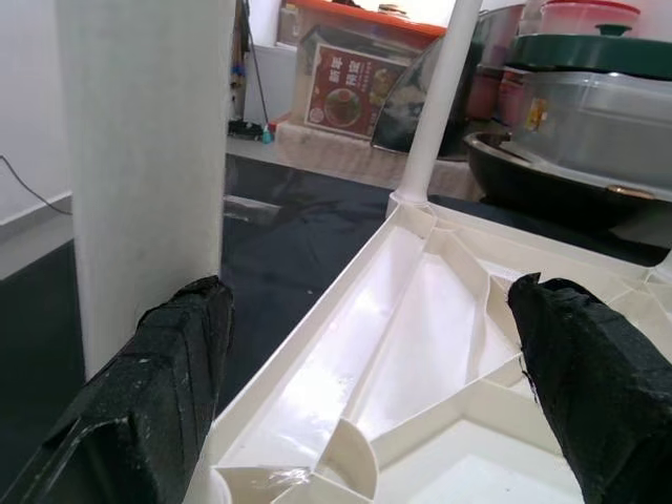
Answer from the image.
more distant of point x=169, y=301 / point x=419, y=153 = point x=419, y=153
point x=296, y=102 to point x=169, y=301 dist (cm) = 104.2
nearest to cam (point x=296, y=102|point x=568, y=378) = point x=568, y=378
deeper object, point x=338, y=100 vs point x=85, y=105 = point x=338, y=100
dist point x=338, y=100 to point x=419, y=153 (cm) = 51.8
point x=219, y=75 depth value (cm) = 8.2
